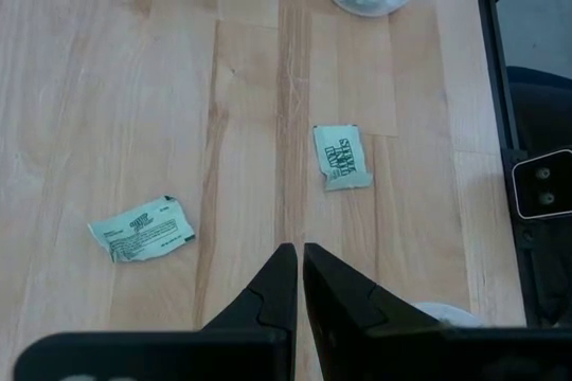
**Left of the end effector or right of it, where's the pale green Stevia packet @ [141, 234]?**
left

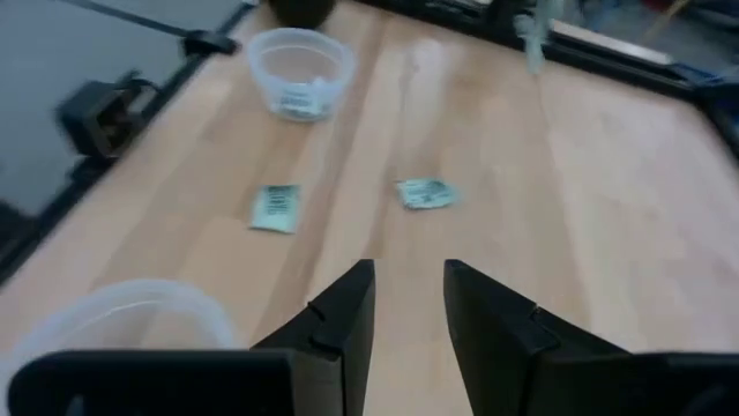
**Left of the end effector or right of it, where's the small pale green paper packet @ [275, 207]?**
left

